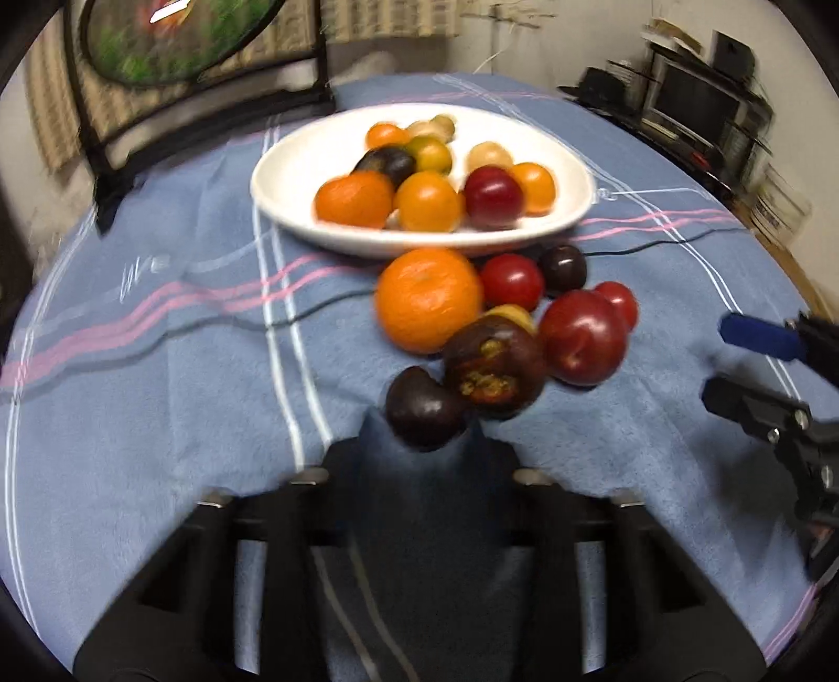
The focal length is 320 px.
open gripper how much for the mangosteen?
around 3.5 centimeters

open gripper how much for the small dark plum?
around 3.0 centimeters

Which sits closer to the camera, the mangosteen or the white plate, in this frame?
the mangosteen

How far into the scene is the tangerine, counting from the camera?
around 12.3 centimeters

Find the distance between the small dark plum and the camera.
around 10.8 centimeters

